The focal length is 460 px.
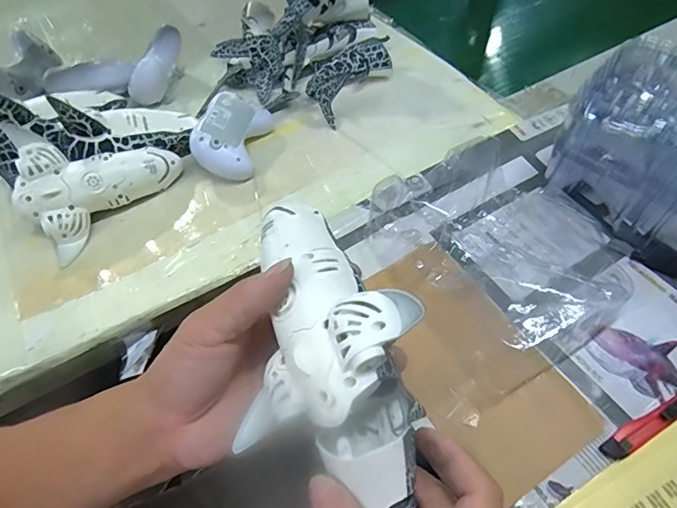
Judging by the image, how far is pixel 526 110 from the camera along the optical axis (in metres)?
0.568

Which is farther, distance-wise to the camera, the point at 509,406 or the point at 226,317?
the point at 509,406

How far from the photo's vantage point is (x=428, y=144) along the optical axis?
526mm

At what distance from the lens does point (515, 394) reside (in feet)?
1.197

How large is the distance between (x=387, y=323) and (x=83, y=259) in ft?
1.183

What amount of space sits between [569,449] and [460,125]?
0.360m

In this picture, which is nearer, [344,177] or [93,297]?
[93,297]

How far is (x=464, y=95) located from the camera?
1.883ft

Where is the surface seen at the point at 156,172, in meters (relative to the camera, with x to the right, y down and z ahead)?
(-0.191, -0.085, 0.482)

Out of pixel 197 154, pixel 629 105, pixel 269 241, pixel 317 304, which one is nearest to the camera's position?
pixel 317 304

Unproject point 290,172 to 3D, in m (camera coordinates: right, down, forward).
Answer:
(-0.054, -0.091, 0.518)

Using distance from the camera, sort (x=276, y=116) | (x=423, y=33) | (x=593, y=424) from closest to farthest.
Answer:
(x=593, y=424), (x=276, y=116), (x=423, y=33)

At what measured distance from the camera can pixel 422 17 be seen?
2.451 ft

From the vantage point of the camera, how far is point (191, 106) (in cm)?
61.6

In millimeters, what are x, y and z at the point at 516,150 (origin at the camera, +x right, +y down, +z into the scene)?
(202, -117, 521)

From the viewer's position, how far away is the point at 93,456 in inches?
10.64

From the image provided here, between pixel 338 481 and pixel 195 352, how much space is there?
0.328 feet

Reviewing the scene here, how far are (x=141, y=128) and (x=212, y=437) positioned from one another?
371 millimetres

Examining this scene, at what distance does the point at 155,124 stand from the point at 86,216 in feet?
0.414

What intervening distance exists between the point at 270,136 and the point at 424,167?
19.1cm

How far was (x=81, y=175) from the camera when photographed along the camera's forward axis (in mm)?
448

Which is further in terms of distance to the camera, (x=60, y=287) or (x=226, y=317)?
(x=60, y=287)

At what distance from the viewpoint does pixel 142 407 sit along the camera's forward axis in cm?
26.4
